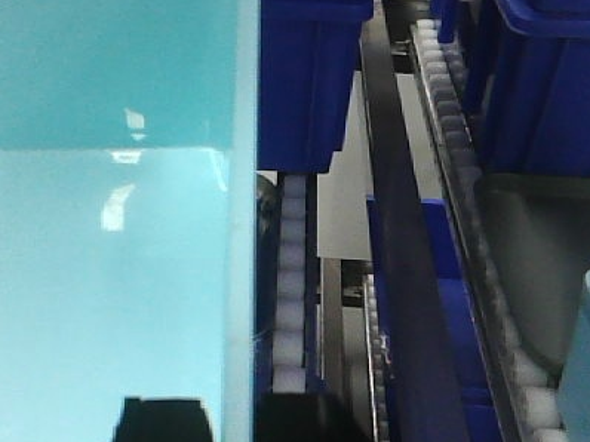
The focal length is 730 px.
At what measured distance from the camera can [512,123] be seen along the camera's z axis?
2.144 feet

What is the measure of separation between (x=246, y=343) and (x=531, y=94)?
1.855 feet

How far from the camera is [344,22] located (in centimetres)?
60.4

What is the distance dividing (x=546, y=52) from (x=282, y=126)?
21.9 centimetres

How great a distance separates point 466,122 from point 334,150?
176mm

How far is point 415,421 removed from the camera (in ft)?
1.605

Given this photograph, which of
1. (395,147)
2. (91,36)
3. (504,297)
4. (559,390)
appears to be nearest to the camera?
(91,36)

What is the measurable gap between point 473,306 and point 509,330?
0.185ft

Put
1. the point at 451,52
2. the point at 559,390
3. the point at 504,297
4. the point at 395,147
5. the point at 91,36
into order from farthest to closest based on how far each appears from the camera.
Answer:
the point at 451,52, the point at 395,147, the point at 504,297, the point at 559,390, the point at 91,36

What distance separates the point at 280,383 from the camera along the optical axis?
0.537 meters

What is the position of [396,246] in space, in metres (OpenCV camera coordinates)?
(0.083, 0.022, 0.615)

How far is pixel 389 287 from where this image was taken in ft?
1.874

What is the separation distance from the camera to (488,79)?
744mm

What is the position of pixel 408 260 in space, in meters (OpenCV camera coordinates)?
(0.092, 0.032, 0.610)

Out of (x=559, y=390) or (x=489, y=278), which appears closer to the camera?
(x=559, y=390)

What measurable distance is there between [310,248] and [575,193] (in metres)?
0.234

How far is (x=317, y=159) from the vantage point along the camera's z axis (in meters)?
0.682

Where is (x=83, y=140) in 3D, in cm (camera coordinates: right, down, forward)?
(-6.9, -2.6, 23.6)

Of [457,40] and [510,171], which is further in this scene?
[457,40]

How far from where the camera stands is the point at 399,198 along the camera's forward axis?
2.202ft

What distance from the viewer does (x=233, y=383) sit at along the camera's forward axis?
0.114 m

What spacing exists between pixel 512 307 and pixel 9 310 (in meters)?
0.427

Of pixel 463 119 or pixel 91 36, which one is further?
pixel 463 119
